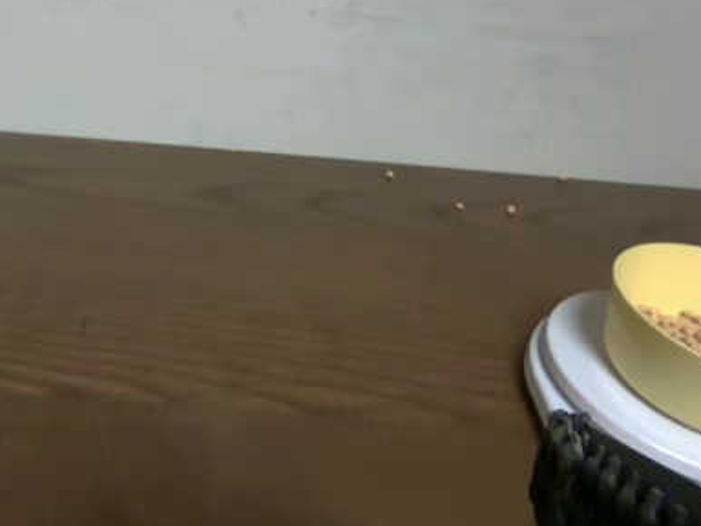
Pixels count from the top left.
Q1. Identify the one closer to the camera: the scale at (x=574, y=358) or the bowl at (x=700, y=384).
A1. The bowl

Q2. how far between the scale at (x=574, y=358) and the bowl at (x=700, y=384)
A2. 6 cm

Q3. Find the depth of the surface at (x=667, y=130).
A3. 65 cm

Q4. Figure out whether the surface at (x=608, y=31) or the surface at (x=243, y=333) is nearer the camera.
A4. The surface at (x=243, y=333)

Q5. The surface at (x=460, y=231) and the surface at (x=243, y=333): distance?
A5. 24 cm

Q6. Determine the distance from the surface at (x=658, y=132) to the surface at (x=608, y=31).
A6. 13 cm

